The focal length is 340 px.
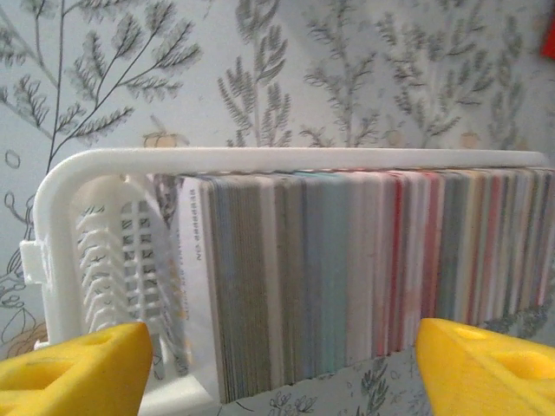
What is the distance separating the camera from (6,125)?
12.7 cm

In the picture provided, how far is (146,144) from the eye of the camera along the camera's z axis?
149 mm

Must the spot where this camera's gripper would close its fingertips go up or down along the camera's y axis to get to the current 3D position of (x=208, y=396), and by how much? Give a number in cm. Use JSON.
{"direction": "down", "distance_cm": 3.7}

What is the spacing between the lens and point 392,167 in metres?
0.16

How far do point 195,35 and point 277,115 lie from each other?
5.2 cm

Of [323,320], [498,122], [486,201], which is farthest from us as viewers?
[498,122]

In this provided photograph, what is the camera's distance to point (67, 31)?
129 mm

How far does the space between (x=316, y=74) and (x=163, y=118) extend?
81 millimetres

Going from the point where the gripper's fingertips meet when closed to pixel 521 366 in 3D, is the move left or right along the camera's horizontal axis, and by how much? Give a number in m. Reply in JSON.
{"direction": "right", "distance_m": 0.051}

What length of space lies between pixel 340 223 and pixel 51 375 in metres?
0.10

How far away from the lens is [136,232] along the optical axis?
15.2 centimetres

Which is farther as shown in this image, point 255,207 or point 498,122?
point 498,122

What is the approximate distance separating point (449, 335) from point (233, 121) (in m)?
0.13

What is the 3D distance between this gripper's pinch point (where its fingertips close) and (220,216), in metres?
0.04

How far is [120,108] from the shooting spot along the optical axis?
0.14m

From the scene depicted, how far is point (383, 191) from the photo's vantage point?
13.7 centimetres

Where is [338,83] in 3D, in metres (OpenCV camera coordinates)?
(0.032, -0.067, 0.183)

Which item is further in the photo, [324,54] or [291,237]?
[324,54]

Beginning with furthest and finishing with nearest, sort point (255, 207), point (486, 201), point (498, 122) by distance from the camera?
point (498, 122) → point (486, 201) → point (255, 207)

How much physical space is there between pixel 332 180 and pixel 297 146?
0.06 metres

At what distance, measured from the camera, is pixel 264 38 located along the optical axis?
16.2 centimetres

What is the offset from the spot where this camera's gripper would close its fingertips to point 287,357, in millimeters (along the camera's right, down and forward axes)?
(2, 23, 39)

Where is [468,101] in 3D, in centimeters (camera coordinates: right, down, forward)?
(12.7, -7.2, 22.7)

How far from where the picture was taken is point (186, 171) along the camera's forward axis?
0.12m

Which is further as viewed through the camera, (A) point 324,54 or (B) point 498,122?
(B) point 498,122

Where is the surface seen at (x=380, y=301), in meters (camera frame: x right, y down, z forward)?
(0.044, 0.041, 0.148)

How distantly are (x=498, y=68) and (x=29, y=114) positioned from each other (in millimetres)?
276
